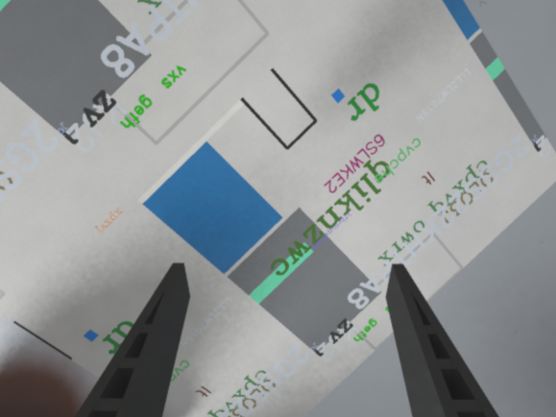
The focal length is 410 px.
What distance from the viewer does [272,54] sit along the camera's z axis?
0.497ft

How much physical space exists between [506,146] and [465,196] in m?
0.028

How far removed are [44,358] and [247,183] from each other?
106 millimetres

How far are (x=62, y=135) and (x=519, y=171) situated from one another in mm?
189

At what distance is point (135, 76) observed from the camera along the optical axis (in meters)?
0.145

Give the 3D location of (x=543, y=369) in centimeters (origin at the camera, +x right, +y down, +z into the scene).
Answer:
(14.6, 8.8, 22.3)

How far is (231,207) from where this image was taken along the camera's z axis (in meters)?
0.164

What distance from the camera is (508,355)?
21.5 centimetres

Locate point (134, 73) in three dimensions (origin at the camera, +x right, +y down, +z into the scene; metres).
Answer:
(-0.049, -0.047, 0.145)

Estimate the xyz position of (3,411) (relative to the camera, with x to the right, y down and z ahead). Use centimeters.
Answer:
(-11.0, 8.2, 16.9)

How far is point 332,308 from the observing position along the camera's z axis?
0.186m

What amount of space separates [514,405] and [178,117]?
0.762 ft

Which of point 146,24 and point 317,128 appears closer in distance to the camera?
point 146,24

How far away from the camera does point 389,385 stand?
205 millimetres

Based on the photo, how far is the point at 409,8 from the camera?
0.513ft

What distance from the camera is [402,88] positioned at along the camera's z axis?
0.164 meters

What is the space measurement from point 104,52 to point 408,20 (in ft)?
0.365

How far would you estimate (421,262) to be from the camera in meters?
0.188

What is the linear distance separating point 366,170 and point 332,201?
19 millimetres
